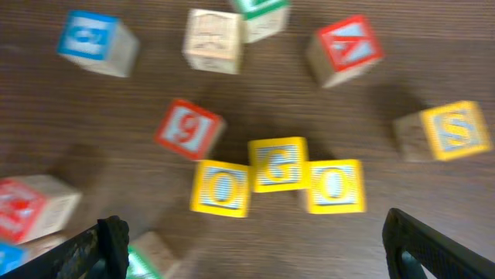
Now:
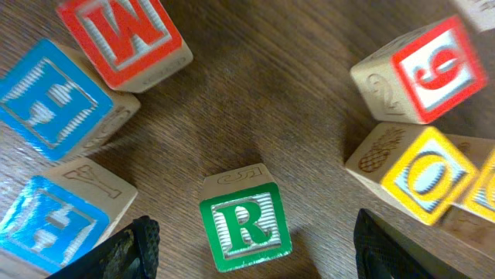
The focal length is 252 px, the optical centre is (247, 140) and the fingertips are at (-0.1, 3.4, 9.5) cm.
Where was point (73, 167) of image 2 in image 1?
out of view
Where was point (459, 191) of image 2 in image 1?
[247, 186]
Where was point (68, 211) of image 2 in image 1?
out of view
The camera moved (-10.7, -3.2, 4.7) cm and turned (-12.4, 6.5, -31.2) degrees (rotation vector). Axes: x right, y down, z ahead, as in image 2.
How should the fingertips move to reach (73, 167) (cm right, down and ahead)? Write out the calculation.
In image 1: out of view, so can't triangulate
Estimated depth ≈ 10.2 cm
Right of the camera ≈ -7.2 cm
Down from the camera ≈ 1.1 cm
From the fingertips = (right, down, depth) - fingertips = (-7.2, 1.1, 10.2) - (-0.1, 3.4, 9.5) = (-7.1, -2.3, 0.7) cm
Between the fingers? no
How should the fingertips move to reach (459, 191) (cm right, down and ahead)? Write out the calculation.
In image 1: (247, 186)
Lens distortion: small
Without the rotation = (247, 186) rotated by (12.4, -6.5, 31.2) degrees = (210, 119)
Disparity in x = 210 - 459 = -249 px
Pixels from centre = 210 - 247 = -37 px
Depth = (focal length · move right - pixels from centre · move ahead) / disparity = (252 · (-10.7) - (-37) · 4.7) / (-249) = (-2696.4 - (-173.9)) / (-249) = -2522.5 / (-249) = 10.1 cm
Right of the camera = (x - centre x) · depth / focal length = (459 - 247) · 10.1 / 252 = 8.5 cm
Down from the camera = (y - centre y) · depth / focal length = (191 - 140) · 10.1 / 252 = 2.0 cm
From the fingertips = (right, down, depth) - fingertips = (8.5, 2.0, 10.1) - (-0.1, 3.4, 9.5) = (8.6, -1.4, 0.6) cm
Between the fingers? no
